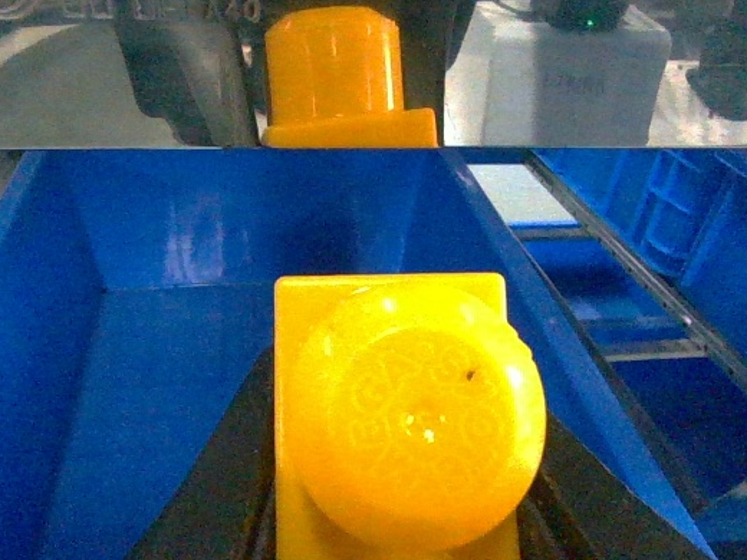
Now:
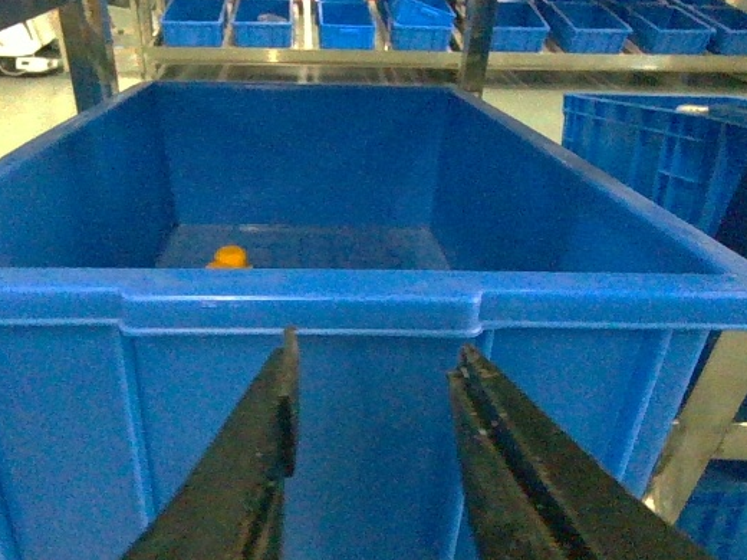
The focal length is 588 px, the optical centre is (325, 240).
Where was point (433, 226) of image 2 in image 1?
hidden
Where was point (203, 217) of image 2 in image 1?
[136, 279]
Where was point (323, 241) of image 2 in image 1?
hidden
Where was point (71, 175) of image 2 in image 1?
out of view
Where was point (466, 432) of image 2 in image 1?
on the gripper
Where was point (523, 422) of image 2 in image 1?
on the gripper
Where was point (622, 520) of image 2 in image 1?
on the gripper
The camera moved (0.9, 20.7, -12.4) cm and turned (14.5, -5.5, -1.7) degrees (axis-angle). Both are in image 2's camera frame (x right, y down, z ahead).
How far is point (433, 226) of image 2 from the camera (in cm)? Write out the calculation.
In image 1: hidden, so can't triangulate
Estimated depth ~ 67.7 cm
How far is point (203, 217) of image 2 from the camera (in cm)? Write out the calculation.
In image 1: (136, 279)
Lens distortion: small
Without the rotation = (136, 279) rotated by (-14.5, 5.5, 1.7) degrees = (186, 426)
Shift in y = 426 - 217 = 209 px
Pixels from centre = 426 - 240 = 186 px
Depth = (focal length * move down - pixels from centre * move ahead) / shift = (588 * 20.7 - 186 * (-12.4)) / 209 = (12171.6 - (-2306.4)) / 209 = 14478 / 209 = 69.3 cm
